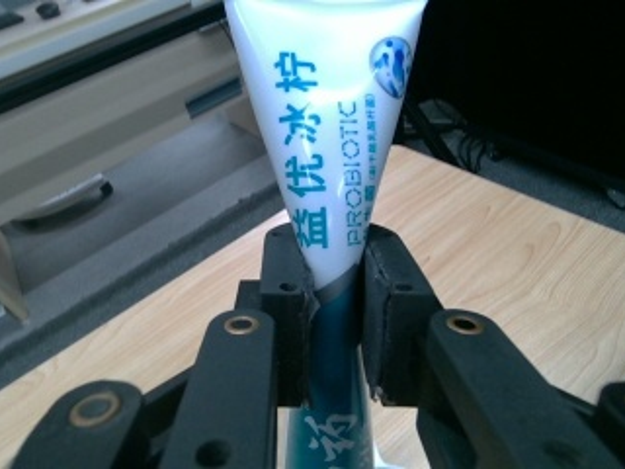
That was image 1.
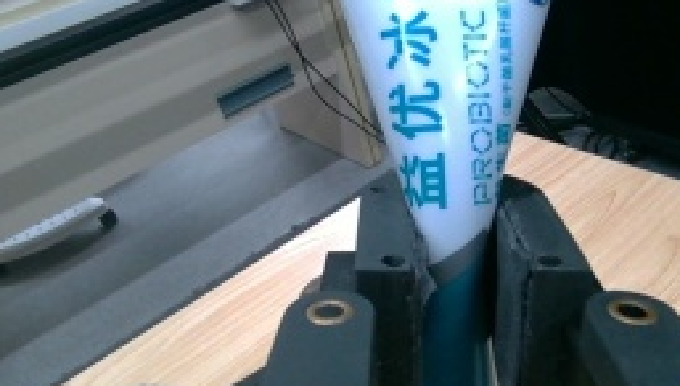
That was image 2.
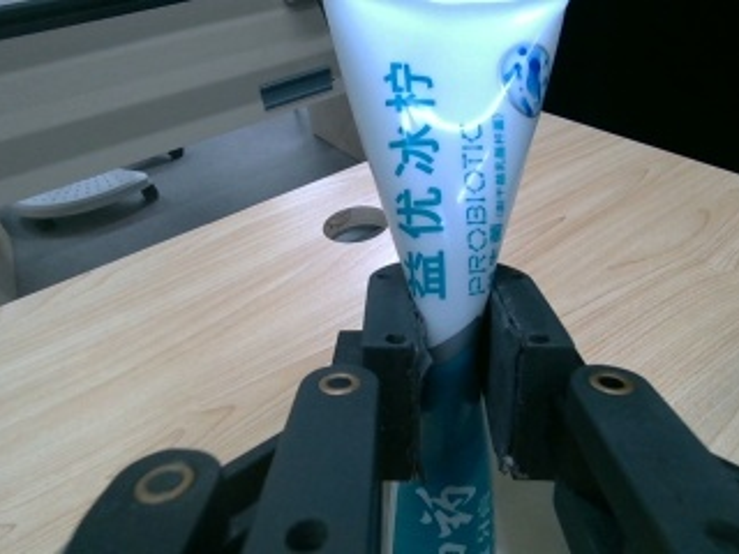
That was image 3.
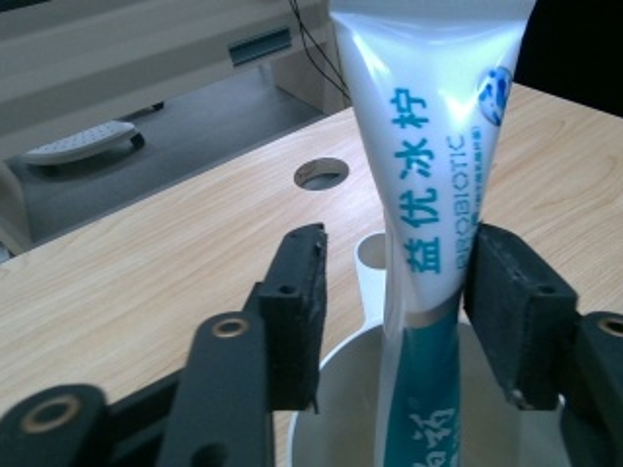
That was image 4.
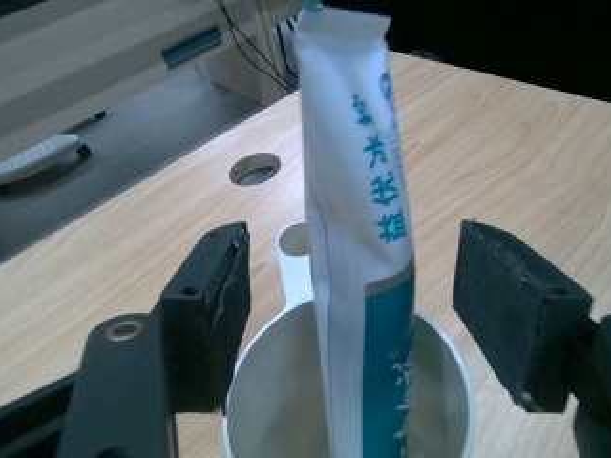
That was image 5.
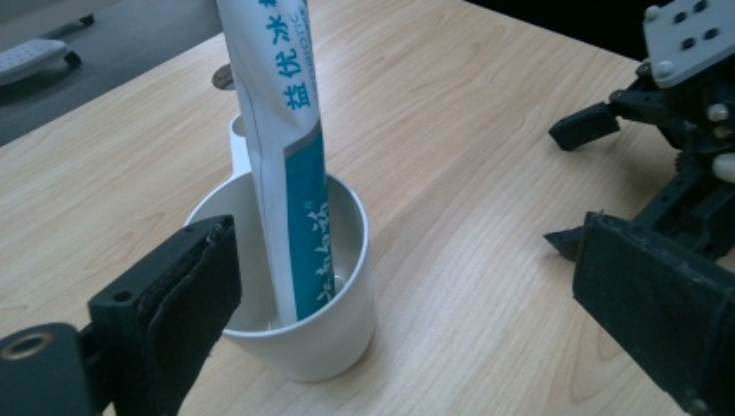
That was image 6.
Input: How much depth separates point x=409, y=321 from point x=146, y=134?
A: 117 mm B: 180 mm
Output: A: 117 mm
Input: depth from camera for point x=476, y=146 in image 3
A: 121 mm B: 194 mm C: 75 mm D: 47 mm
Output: C: 75 mm
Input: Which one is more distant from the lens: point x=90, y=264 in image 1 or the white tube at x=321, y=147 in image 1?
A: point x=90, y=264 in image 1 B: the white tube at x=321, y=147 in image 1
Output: A: point x=90, y=264 in image 1
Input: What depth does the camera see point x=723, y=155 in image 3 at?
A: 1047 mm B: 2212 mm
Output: A: 1047 mm
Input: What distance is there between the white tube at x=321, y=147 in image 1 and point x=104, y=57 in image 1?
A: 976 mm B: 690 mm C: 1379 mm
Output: A: 976 mm
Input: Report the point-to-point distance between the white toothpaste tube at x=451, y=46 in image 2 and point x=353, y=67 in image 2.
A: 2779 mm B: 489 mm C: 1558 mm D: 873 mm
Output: C: 1558 mm
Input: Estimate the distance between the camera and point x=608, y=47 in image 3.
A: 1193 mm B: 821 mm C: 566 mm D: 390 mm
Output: A: 1193 mm
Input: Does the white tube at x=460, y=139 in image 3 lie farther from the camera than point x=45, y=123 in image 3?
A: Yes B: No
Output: B: No
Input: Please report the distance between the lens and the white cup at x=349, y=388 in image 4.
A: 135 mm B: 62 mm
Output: A: 135 mm
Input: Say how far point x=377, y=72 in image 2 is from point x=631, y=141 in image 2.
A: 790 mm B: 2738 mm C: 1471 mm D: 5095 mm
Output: C: 1471 mm
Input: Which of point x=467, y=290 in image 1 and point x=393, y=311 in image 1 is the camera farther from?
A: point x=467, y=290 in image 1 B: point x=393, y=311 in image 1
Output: A: point x=467, y=290 in image 1
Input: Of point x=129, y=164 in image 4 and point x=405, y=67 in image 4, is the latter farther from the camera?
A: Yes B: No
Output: B: No
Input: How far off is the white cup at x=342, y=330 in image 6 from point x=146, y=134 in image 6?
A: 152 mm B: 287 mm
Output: B: 287 mm
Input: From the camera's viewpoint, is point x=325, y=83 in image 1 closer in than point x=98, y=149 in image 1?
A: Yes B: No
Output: A: Yes
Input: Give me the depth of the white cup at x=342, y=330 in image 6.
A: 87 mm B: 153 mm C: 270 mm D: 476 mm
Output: B: 153 mm
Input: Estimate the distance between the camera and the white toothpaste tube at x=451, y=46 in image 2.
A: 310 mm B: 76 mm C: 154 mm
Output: B: 76 mm
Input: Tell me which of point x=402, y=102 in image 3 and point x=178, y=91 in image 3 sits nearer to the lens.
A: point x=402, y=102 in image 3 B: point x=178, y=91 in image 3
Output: A: point x=402, y=102 in image 3
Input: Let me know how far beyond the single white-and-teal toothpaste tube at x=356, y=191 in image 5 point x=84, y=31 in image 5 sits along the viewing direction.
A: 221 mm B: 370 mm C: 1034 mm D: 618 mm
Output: C: 1034 mm
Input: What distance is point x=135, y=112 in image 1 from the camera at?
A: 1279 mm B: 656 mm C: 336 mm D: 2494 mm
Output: A: 1279 mm
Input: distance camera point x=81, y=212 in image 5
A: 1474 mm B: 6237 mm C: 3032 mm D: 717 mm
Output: A: 1474 mm
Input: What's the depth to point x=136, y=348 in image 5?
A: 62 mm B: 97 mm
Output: A: 62 mm
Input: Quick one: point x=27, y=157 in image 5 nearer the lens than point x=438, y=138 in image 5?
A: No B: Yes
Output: A: No
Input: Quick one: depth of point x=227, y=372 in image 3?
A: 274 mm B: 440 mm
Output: A: 274 mm
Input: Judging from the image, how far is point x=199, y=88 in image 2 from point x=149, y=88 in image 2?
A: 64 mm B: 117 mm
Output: B: 117 mm
